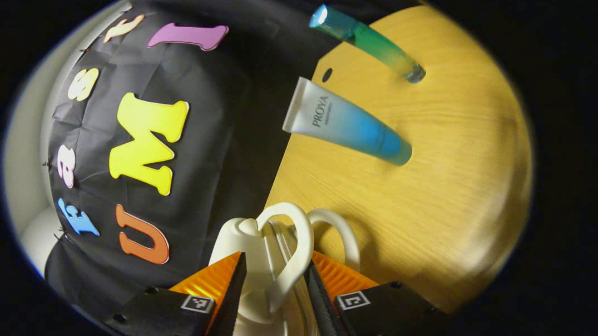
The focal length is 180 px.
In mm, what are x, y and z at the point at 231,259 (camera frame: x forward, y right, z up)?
(108, -49, -77)

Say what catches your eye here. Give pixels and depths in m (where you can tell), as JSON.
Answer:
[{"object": "white-to-blue tube", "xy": [346, 126]}, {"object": "small white suitcase", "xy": [254, 286], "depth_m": 0.107}, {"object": "wooden table", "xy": [449, 186]}, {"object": "green-blue bottle", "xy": [365, 41]}]

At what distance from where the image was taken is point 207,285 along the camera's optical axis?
0.230 ft

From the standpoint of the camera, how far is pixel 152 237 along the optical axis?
461 mm

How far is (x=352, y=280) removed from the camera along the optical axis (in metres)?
0.085

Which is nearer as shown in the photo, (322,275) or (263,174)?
(322,275)

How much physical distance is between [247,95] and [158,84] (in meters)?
0.345

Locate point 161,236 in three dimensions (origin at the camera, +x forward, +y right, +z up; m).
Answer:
(0.477, -0.521, -0.301)

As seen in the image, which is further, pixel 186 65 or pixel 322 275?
pixel 186 65

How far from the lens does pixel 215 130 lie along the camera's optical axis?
0.504 meters

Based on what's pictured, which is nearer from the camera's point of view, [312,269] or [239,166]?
[312,269]

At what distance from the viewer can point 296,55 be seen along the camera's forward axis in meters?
0.543

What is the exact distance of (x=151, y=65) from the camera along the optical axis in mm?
373

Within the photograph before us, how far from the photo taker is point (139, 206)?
0.440m

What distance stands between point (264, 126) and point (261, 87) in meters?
0.160

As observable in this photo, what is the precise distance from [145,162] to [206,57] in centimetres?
47.3

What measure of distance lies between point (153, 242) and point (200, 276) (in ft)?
2.270

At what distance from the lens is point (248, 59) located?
497 mm
